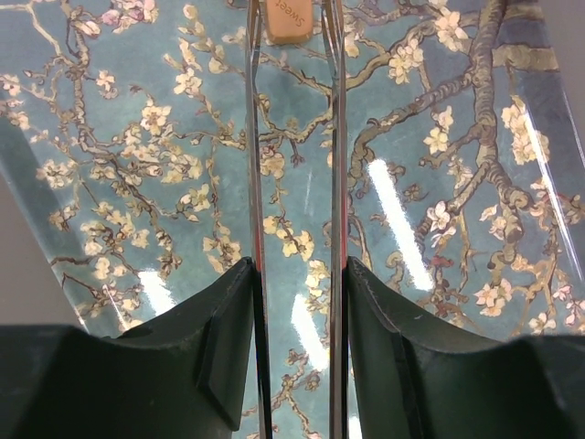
(1) What is the depth value of the spot at (201,225)? Answer in a sentence.
Solution: From the lens, the spot at (201,225) is about 21.1 cm away.
(2) What is the depth value of the spot at (226,354)? Answer in a sentence.
Solution: From the lens, the spot at (226,354) is about 9.3 cm away.
(3) What is the depth value of the spot at (478,213)? Answer in a sentence.
Solution: From the lens, the spot at (478,213) is about 22.4 cm away.
